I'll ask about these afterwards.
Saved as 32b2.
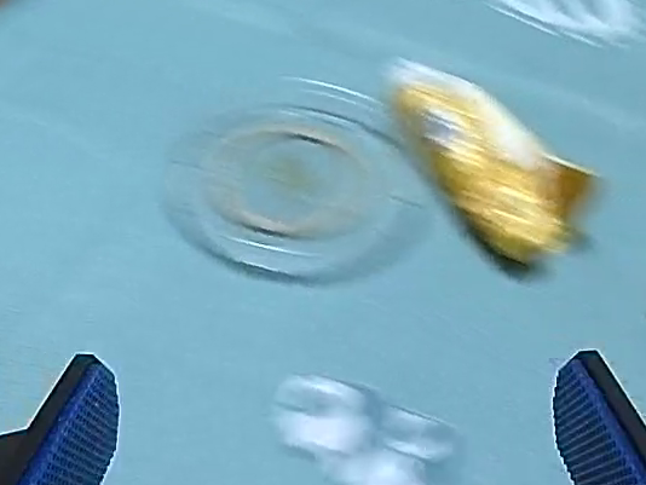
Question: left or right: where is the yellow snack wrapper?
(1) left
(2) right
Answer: (2)

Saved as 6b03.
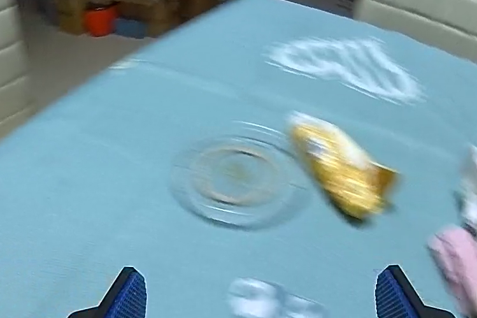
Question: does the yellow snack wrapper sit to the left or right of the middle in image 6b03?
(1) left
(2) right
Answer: (2)

